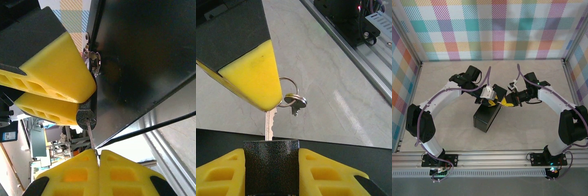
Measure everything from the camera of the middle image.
Within 1.5 inches, is the end effector aimed at the key located at (270, 124)?
Yes.

What's the distance to the key located at (270, 124) from the camera position? Use inches. A rough figure will do. Number only.
4

Say the depth of the padlock located at (271, 167). Use inches. A rough figure will do. Number only.
3

